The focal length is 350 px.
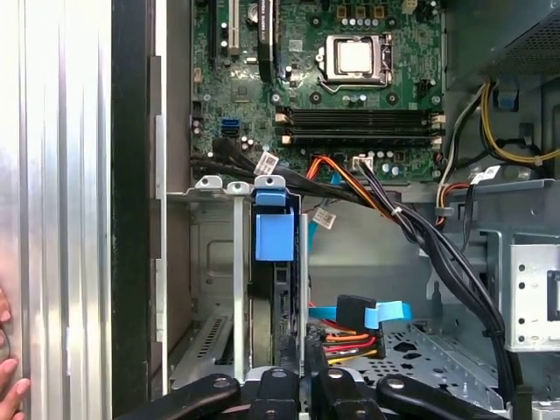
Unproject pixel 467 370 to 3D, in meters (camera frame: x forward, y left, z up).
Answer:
(0.239, -0.131, -0.110)

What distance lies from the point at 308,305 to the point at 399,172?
0.19m

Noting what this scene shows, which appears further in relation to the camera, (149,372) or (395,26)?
(395,26)

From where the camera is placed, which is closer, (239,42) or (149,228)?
(149,228)

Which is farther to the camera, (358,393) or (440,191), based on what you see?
(440,191)

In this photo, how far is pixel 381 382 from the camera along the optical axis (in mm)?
109

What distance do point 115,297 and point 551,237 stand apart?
0.25 metres

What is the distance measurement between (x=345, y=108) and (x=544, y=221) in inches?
7.39

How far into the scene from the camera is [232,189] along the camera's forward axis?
0.19 meters

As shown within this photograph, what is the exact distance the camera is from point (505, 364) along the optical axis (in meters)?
0.21

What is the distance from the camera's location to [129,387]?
17.6cm

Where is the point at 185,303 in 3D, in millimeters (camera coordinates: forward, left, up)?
(309, 84, -80)

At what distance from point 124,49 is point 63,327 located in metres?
0.30

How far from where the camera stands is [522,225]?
0.23 m

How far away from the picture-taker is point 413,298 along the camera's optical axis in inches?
13.96

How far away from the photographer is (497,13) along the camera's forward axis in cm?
26.7

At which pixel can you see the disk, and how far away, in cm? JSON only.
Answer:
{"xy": [273, 263], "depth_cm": 19.9}

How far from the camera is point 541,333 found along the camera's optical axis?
0.633 ft
